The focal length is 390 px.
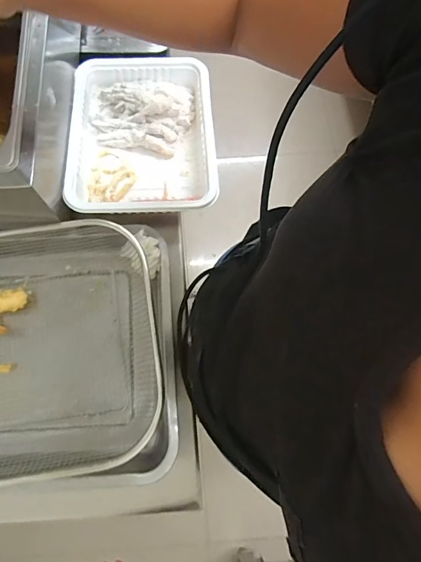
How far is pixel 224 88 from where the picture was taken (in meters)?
0.677

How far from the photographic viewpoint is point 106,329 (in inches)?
20.69

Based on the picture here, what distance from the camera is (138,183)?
1.717ft

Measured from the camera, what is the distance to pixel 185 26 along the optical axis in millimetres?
297

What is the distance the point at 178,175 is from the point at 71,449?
36.6 centimetres

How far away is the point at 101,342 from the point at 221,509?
83.9cm

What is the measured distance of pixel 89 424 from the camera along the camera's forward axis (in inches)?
18.11

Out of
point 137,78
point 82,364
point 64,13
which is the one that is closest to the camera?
point 64,13

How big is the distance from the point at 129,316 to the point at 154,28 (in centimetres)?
36.2

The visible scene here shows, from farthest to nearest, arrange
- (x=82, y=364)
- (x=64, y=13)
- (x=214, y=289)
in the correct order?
1. (x=82, y=364)
2. (x=214, y=289)
3. (x=64, y=13)

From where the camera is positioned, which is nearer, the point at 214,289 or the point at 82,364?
the point at 214,289

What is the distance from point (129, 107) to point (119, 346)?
1.107ft

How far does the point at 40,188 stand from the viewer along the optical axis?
49.7 centimetres

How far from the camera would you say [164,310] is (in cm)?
49.7

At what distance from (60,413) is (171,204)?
278 mm

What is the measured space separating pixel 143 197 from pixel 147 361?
0.218 m

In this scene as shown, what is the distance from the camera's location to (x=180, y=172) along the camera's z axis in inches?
21.04

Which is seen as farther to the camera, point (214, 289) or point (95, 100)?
point (95, 100)

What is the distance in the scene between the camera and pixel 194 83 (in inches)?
22.11

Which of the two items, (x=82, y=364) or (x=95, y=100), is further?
(x=95, y=100)

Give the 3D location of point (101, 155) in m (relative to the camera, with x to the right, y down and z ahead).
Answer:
(-0.165, -0.190, 0.531)

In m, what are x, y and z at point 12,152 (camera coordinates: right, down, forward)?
(-0.205, -0.134, 0.357)

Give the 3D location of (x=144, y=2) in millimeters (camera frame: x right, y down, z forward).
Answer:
(-54, -225, 274)
